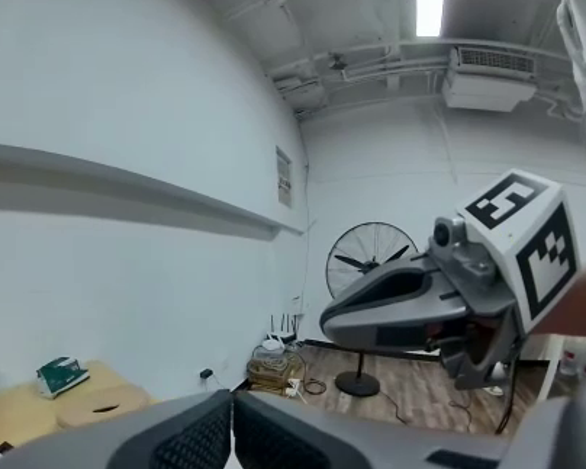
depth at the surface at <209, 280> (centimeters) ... 132.6
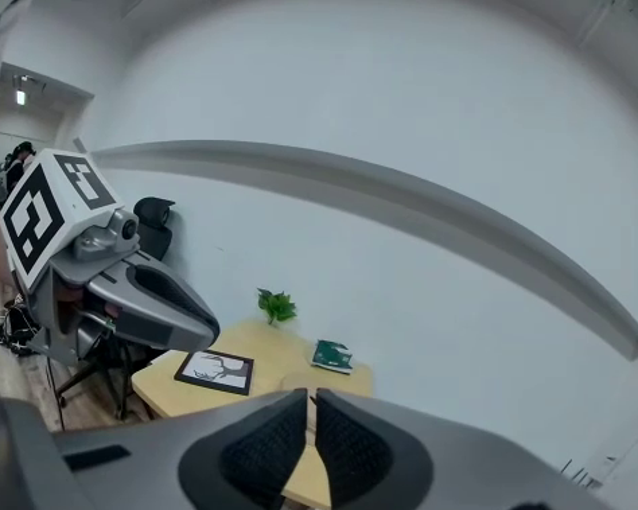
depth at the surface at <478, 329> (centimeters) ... 70.4
